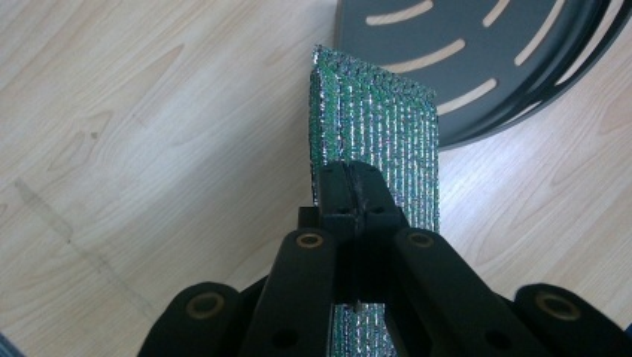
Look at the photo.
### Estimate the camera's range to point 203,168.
Estimated at 24.0 cm.

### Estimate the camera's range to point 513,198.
Estimated at 25.4 cm.

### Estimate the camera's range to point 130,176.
Estimated at 23.7 cm.

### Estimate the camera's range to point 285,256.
Estimated at 6.9 cm.

